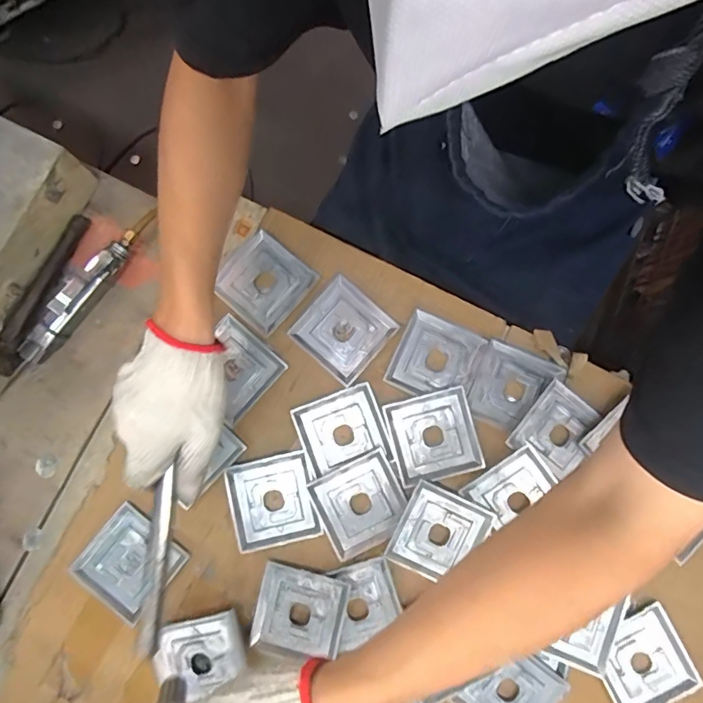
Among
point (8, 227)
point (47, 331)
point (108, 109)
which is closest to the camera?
point (8, 227)

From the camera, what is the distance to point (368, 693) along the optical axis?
30.3 cm

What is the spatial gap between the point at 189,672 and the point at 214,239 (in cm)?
42.5

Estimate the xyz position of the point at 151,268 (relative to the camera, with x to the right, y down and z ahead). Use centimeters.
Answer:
(-22.7, -9.4, 53.8)

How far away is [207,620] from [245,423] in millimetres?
198

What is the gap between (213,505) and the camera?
0.502 metres

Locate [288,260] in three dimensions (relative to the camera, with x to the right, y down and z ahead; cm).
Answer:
(-7.0, -10.1, 52.6)

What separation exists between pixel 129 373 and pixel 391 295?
0.922ft

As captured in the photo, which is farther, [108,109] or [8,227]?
[108,109]

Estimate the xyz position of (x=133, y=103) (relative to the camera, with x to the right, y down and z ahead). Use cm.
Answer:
(-58.0, -65.9, 126.1)

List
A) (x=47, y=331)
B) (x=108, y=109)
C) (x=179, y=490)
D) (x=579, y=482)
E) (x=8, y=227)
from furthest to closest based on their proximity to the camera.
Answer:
(x=108, y=109), (x=47, y=331), (x=8, y=227), (x=179, y=490), (x=579, y=482)

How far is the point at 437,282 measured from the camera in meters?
0.569

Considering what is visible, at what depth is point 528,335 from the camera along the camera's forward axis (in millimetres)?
526

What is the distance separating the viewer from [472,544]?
0.496 meters

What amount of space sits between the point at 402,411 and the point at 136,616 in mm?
344

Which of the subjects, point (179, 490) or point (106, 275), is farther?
point (106, 275)

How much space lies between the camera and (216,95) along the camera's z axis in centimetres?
37.6

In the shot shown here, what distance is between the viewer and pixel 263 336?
518 mm

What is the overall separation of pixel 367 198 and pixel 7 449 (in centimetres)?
48.9

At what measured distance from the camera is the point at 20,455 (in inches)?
20.11

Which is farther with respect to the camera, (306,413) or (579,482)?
(306,413)

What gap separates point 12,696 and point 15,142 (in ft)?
1.807

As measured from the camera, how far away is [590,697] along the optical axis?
49.6cm
